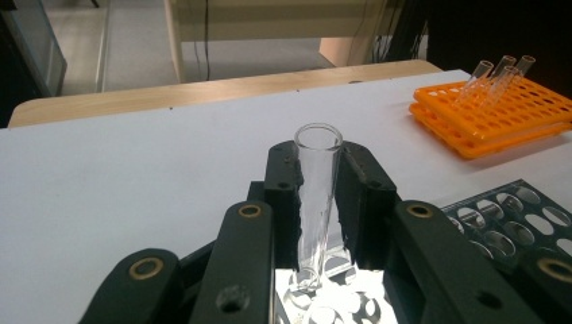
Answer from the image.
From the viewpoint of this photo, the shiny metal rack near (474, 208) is 22.1 centimetres away.
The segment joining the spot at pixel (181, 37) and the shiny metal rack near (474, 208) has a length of 152.8 centimetres.
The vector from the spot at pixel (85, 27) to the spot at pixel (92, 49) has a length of 48.1 centimetres.
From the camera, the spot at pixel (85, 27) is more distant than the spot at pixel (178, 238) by 212.1 centimetres.
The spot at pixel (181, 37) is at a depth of 143.9 centimetres.
